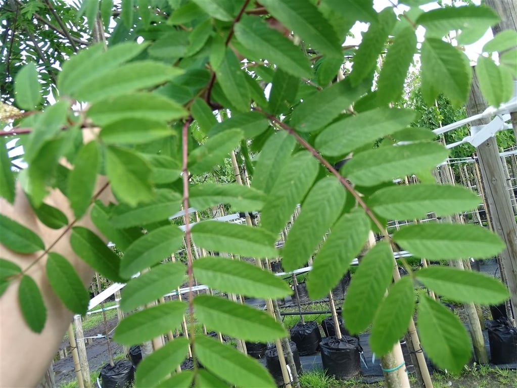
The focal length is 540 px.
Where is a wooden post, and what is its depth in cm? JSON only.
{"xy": [120, 315], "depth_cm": 492.1}
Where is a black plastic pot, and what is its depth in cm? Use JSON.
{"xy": [340, 356], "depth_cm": 413.7}
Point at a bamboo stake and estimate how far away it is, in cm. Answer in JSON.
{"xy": [105, 324], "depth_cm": 475.1}
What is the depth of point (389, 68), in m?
1.581
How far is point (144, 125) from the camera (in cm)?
144.1
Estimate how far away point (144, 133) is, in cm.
144.1
